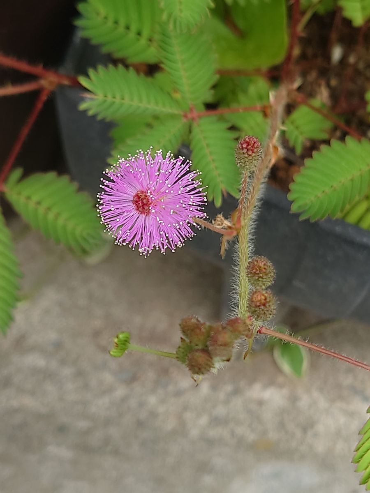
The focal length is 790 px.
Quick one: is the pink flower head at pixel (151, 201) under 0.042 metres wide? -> yes
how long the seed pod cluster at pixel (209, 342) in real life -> 0.015 metres
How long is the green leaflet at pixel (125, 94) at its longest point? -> 0.021 metres
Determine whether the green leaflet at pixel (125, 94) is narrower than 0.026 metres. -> yes
